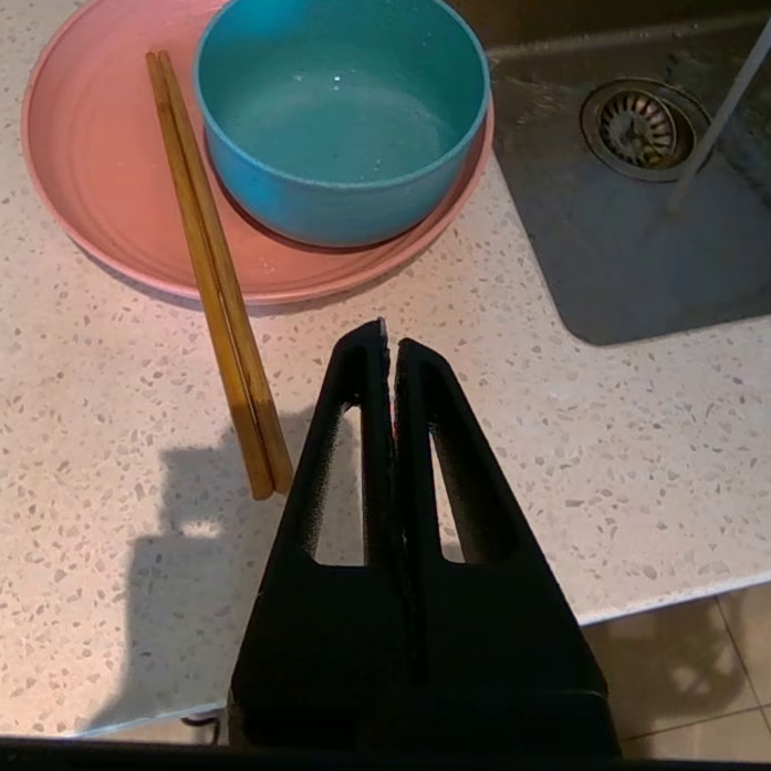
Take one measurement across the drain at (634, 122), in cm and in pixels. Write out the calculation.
Actual size ≈ 9.6 cm
Opposite edges: (588, 98), (690, 153)
Size in the image = √((690 - 588)² + (153 - 98)²) = 116 px
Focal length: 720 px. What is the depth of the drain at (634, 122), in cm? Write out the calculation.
Distance from the camera = focal length · actual size / size in the image = 720 · 9.6 / 116 = 59.6 cm
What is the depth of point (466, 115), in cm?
29.9
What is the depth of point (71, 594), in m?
0.254
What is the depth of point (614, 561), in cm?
25.9
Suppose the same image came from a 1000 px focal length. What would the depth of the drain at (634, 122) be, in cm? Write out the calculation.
Distance from the camera = focal length · actual size / size in the image = 1000 · 9.6 / 116 = 82.8 cm
